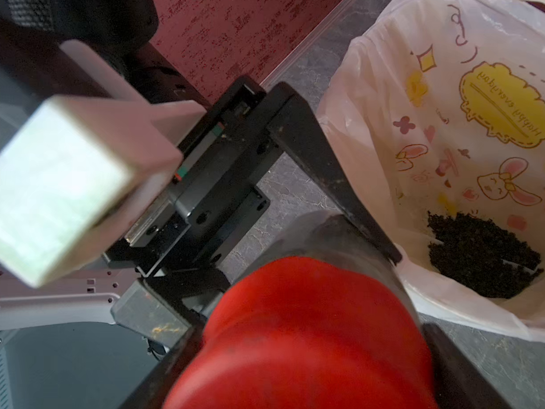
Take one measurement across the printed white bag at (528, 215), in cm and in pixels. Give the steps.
Real size ≈ 23.4 cm
Edges: (526, 338), (533, 8)
Size in the image = sqrt((533 - 526)^2 + (338 - 8)^2) = 330 px
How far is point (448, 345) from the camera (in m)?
0.078
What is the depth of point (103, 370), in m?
0.570
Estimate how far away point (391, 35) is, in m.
0.272
